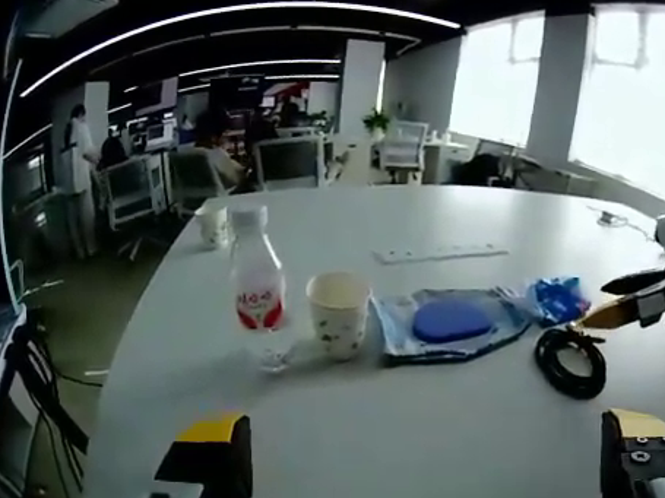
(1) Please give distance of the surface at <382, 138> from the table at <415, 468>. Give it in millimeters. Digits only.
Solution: 3335
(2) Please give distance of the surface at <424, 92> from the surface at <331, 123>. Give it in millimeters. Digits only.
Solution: 1858
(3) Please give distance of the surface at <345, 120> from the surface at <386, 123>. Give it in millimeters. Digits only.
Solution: 2120
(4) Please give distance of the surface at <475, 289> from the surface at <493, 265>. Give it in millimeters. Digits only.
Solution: 143
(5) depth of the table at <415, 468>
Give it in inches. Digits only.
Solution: 8.0
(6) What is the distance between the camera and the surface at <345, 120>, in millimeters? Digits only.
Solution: 5265
